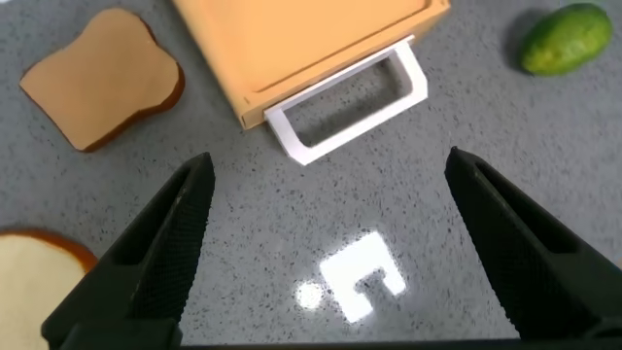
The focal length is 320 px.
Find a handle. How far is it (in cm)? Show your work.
Position in the image: (398, 52)
Edge pixels: (279, 140), (419, 66)
Size in pixels = √((419 − 279)² + (140 − 66)²) = 158 px
Real size ≈ 14.5 cm
Depth = focal length × real size / size in pixels = 320 × 14.5 / 158 = 29.4 cm
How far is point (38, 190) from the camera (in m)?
0.279
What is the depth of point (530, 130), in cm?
34.9
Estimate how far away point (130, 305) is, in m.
0.063
